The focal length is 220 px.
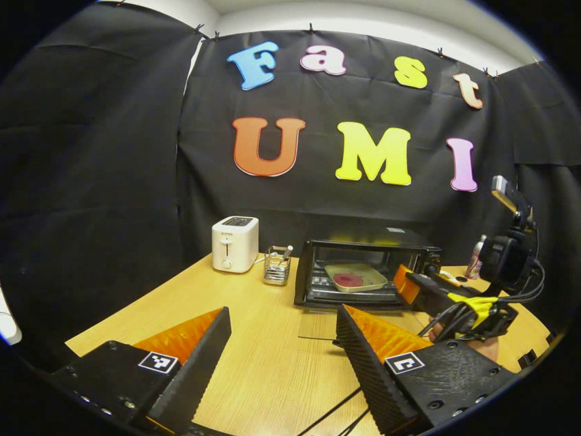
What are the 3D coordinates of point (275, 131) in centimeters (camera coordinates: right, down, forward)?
(-5.8, -39.6, 81.4)

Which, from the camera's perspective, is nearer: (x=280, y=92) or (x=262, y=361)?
(x=262, y=361)

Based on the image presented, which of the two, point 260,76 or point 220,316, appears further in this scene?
point 260,76

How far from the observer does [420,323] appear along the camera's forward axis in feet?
1.20

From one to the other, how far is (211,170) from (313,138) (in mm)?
437

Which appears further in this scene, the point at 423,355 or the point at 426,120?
the point at 426,120

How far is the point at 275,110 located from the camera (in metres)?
0.82

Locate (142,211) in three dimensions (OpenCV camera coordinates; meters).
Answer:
(-0.559, -0.026, 0.685)

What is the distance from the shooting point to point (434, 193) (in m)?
0.76

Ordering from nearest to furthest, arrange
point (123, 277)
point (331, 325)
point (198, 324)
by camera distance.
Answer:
1. point (198, 324)
2. point (331, 325)
3. point (123, 277)

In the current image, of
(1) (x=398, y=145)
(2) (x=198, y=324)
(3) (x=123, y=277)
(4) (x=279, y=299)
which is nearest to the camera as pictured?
(2) (x=198, y=324)

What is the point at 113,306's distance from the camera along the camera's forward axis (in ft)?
1.84

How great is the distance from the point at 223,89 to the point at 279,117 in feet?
1.06

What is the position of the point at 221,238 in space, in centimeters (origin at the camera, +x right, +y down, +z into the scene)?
(-18.8, 6.4, 57.6)

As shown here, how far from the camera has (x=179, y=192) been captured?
2.745 feet

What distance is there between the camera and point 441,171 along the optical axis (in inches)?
29.36

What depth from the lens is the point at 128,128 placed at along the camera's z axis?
0.56 m

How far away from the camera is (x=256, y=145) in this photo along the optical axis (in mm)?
823

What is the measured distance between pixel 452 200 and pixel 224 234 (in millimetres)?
909

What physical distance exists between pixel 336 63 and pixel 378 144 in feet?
1.65

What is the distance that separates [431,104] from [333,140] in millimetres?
570

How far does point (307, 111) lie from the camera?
808mm

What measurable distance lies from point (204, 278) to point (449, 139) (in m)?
1.12
